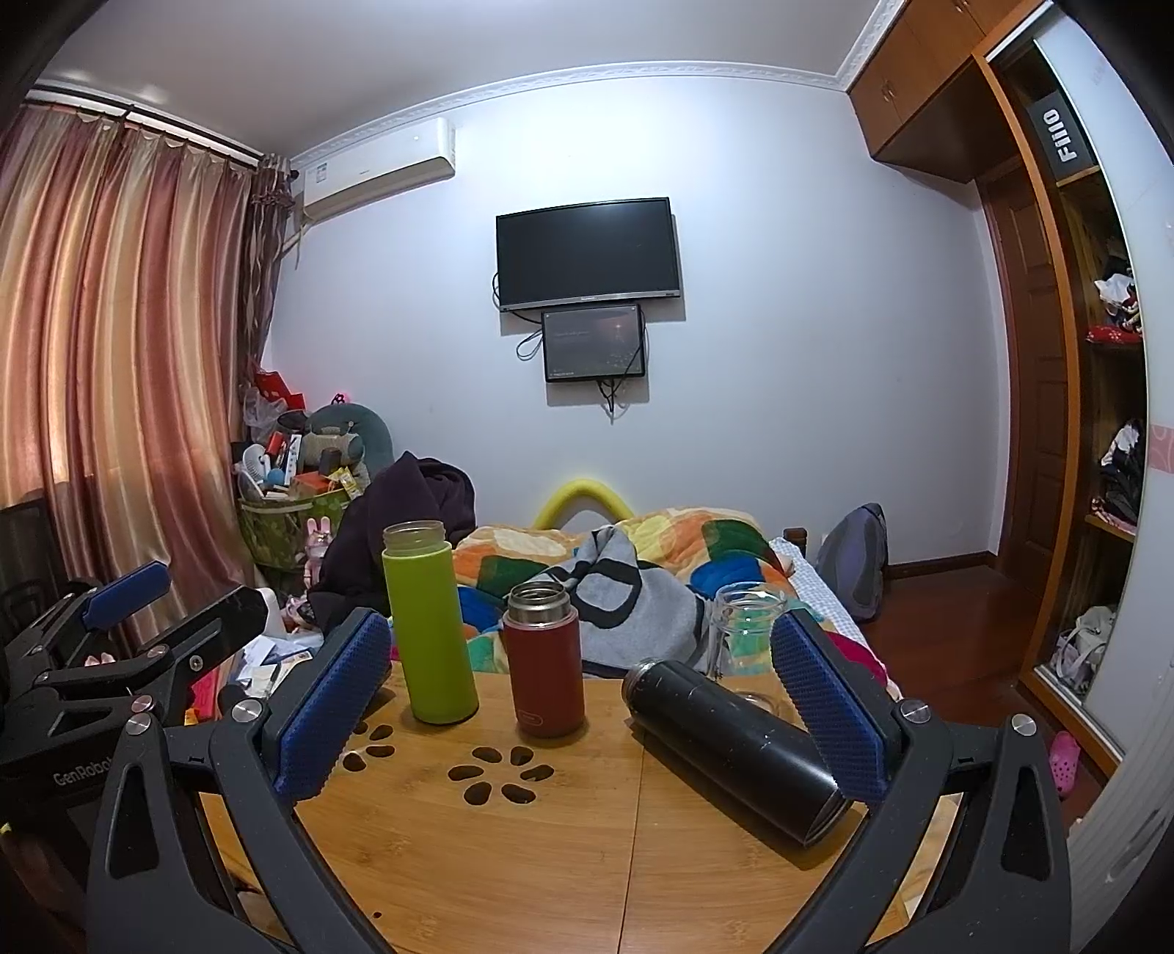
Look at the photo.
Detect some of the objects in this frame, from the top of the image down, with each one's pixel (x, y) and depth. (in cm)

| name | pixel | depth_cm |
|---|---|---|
| white air conditioner | [398, 160] | 161.1 |
| striped curtain | [271, 202] | 168.9 |
| black wall-mounted monitor | [619, 249] | 166.6 |
| black wall-mounted monitor | [604, 342] | 174.4 |
| dark purple jacket | [411, 489] | 110.6 |
| colorful blanket | [706, 550] | 97.0 |
| gray backpack | [852, 560] | 155.9 |
| green bottle | [420, 580] | 34.8 |
| clear glass mug | [743, 615] | 33.0 |
| red thermos | [540, 631] | 32.9 |

